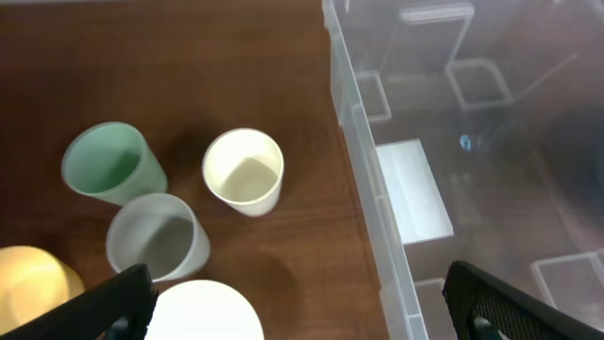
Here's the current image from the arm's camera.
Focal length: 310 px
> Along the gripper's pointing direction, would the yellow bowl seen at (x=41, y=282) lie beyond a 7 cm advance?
Yes
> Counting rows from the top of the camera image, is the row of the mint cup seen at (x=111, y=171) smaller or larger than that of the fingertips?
The row number is smaller for the mint cup seen at (x=111, y=171).
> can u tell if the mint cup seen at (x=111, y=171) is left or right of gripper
The mint cup seen at (x=111, y=171)? left.
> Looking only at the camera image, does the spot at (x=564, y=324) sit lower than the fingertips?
Yes.
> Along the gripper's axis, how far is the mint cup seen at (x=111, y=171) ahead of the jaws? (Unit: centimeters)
23.9 cm along the approach axis.
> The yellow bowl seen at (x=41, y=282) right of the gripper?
No
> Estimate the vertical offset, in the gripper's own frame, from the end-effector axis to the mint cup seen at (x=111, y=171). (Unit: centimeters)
You'd move 8.0 cm down.
